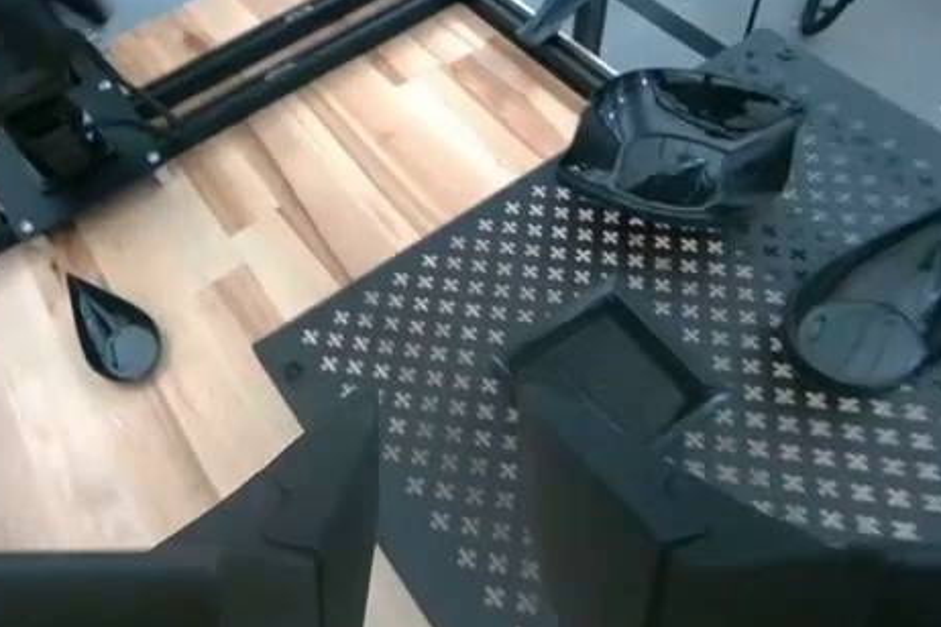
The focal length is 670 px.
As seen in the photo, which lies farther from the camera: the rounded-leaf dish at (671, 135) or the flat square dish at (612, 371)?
The rounded-leaf dish

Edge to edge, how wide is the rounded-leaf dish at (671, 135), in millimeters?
88mm

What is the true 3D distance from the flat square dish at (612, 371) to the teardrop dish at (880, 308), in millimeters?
101mm

